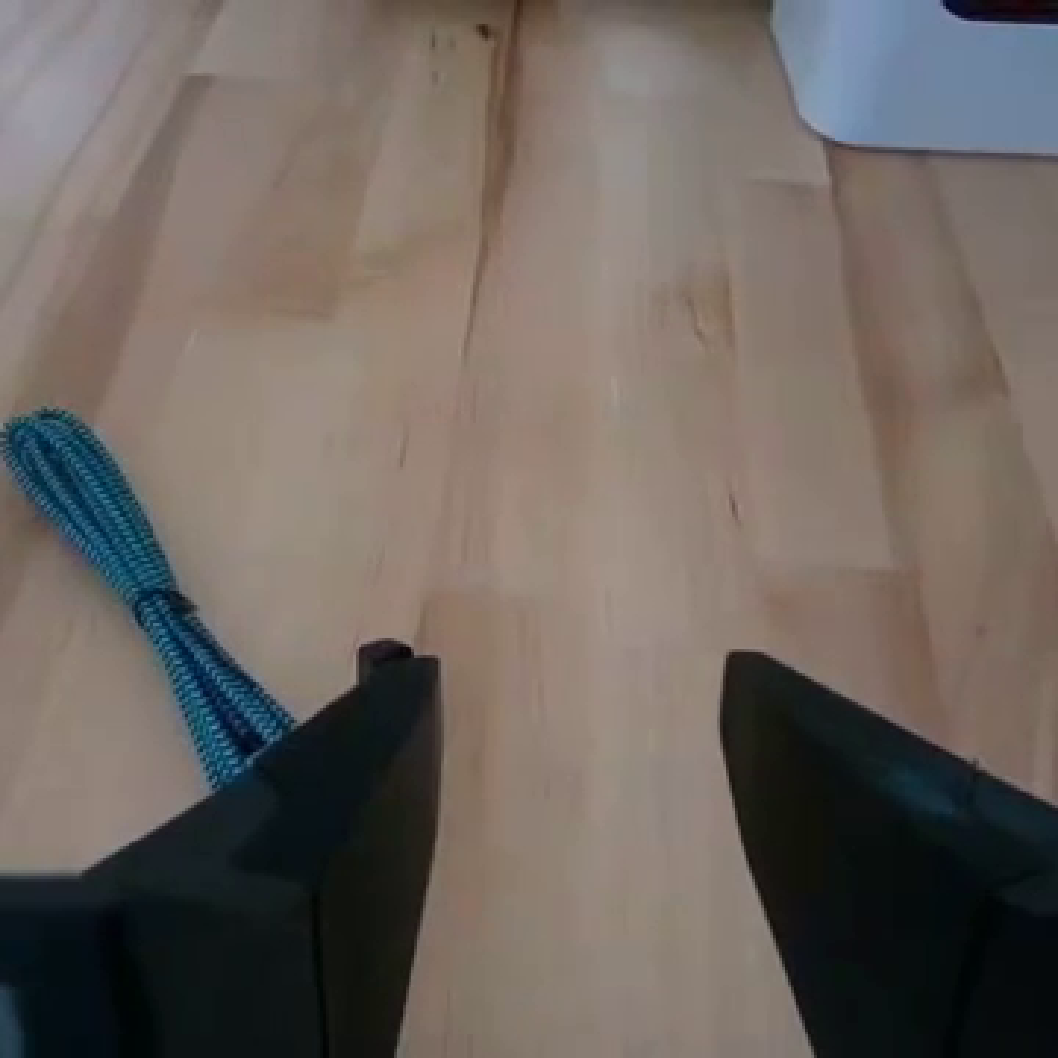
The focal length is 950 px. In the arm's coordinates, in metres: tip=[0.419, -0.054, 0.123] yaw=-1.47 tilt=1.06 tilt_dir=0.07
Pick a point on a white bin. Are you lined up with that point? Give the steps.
White bin: pixel (921, 77)
Spot straight below the gripper: (536, 1003)
Gap right in the picture ≈ 0.155 m
Gap up in the picture ≈ 0.325 m
Picture right, in the arm's axes = (cos(yaw), sin(yaw)) = (cos(-1.47), sin(-1.47)) = (0.101, -0.995)
Picture up, in the arm's axes = (-sin(yaw), cos(yaw)) = (0.995, 0.101)
Move = gap right × picture right + gap up × picture up = 0.155 × (0.101, -0.995) + 0.325 × (0.995, 0.101) = (0.339, -0.121) m
Goal = tip + move = (0.419, -0.054) + (0.339, -0.121) = (0.758, -0.175) m
Distance to move = √(0.339² + (-0.121)²) = 0.360 m
Lined up (within 0.02 m)? 0.360 ≥ 0.02, so no
